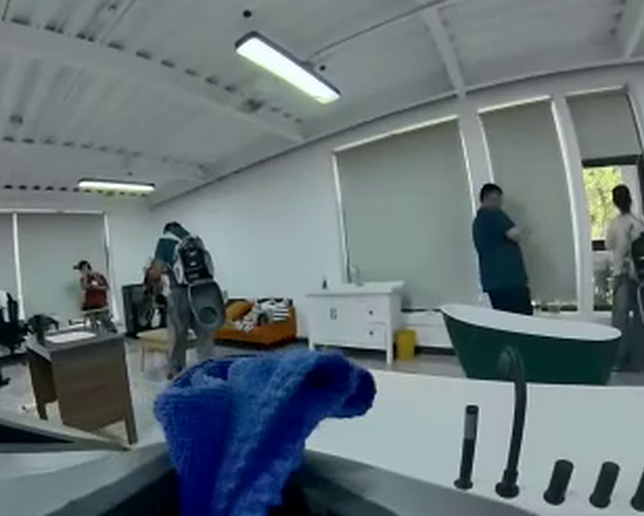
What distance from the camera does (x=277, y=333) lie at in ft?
12.794

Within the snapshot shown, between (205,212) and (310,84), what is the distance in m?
3.045

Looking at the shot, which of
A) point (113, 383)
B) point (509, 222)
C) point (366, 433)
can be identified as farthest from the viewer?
point (509, 222)

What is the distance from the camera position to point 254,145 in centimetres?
432.3

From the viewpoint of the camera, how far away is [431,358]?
3339 millimetres

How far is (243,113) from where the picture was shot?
9.806 ft

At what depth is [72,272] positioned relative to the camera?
12.709 feet

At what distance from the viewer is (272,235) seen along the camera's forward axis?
4.399 metres

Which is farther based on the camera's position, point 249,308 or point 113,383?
point 249,308

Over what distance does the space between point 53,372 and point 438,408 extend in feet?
5.943

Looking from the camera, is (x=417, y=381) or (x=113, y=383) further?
(x=113, y=383)

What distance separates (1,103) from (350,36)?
3098mm

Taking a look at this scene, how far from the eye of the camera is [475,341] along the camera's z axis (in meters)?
2.169

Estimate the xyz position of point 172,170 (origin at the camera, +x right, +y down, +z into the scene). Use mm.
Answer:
(-2148, -1361, 4294)

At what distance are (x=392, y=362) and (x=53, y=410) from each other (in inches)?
124.64

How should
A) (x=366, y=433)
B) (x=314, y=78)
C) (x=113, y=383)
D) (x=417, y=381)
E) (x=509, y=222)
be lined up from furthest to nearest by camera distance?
1. (x=509, y=222)
2. (x=314, y=78)
3. (x=113, y=383)
4. (x=417, y=381)
5. (x=366, y=433)

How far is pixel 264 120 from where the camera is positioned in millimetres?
3328

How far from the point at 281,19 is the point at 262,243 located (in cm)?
290.1

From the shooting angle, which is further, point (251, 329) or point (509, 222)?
point (251, 329)

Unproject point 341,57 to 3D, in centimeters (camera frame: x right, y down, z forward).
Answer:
(25.6, -178.9, 271.1)

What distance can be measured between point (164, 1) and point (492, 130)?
3277mm

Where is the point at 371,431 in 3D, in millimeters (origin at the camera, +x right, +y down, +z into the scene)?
(168, 509, 895)

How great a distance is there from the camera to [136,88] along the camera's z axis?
94.88 inches
